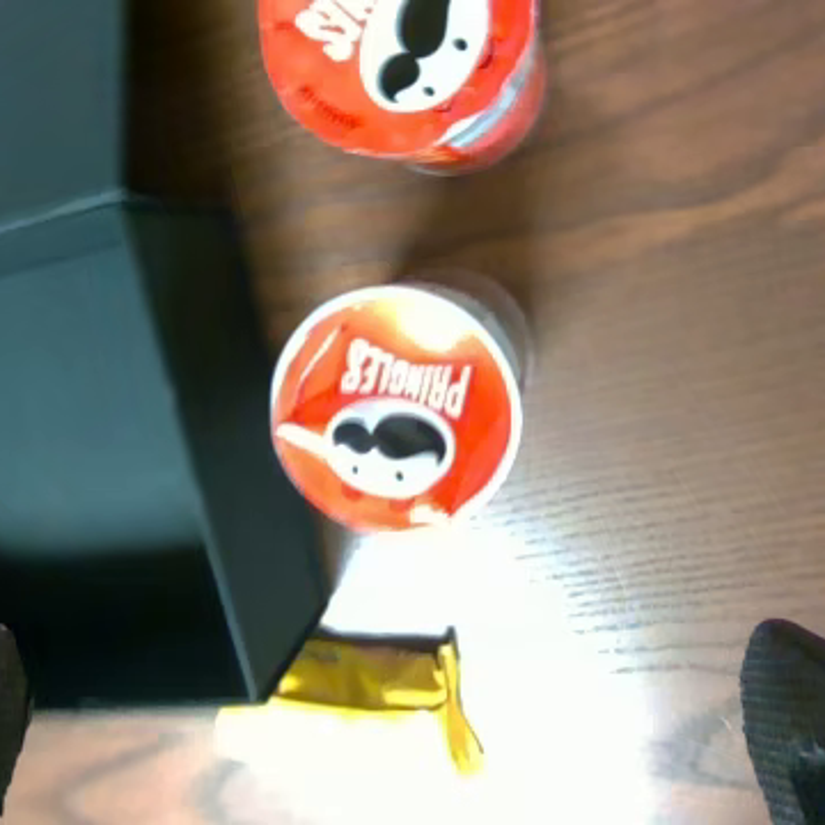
[request] Tell me how to nudge the arm so it's aiming right at the yellow packet seen at (365, 690).
[reply] Left: 0.1in; down: 6.7in.
[request] Check whether the container seen at (402, 365) sits less than 11in away from the jaw tips.
[reply] Yes.
